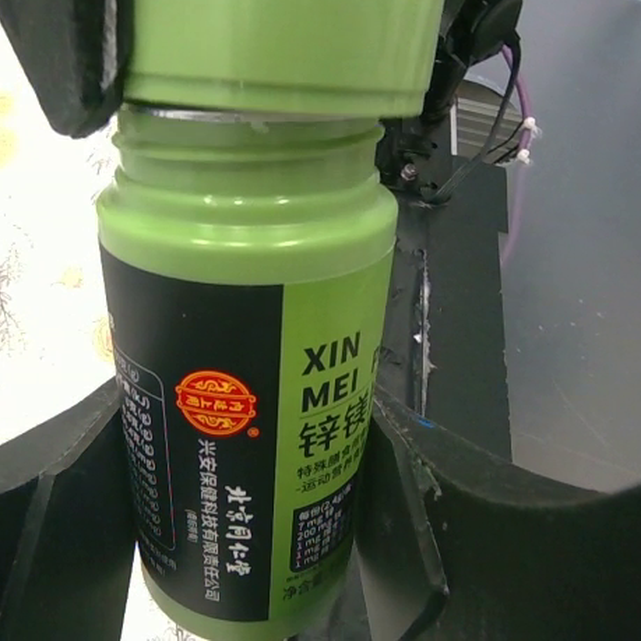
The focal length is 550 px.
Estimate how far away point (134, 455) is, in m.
0.100
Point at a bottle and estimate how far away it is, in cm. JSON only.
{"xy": [249, 225], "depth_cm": 7.2}
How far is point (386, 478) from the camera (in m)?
0.096
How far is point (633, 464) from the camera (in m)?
0.337
